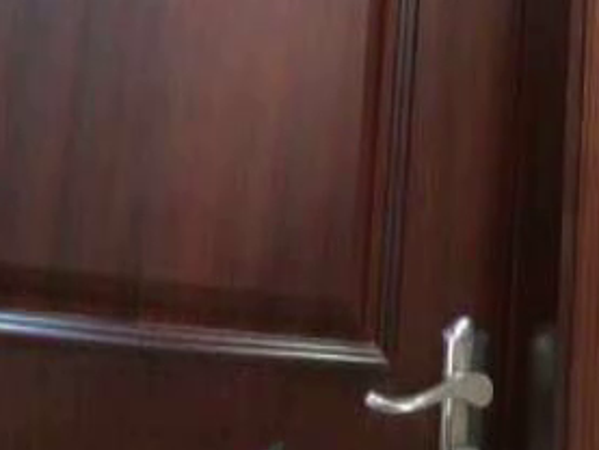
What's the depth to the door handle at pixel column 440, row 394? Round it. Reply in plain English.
Seen from the camera, the door handle at pixel column 440, row 394 lies at a depth of 0.63 metres.
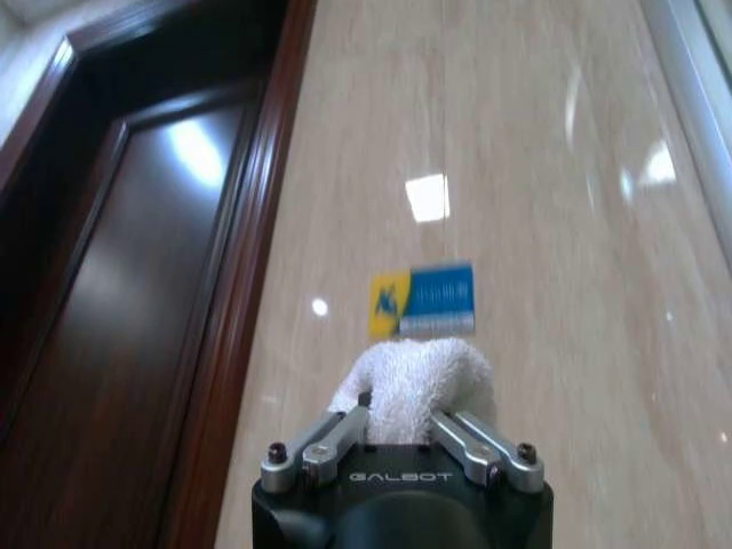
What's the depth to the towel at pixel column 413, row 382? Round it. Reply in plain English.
Seen from the camera, the towel at pixel column 413, row 382 lies at a depth of 0.17 metres.
